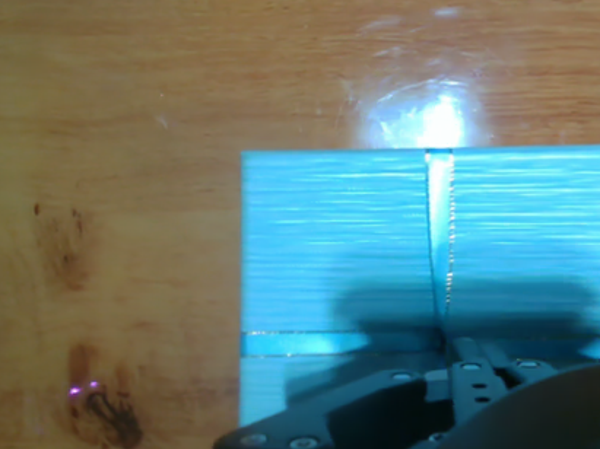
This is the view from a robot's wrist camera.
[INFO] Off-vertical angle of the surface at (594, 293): 89°
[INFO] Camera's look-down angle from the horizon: 82°
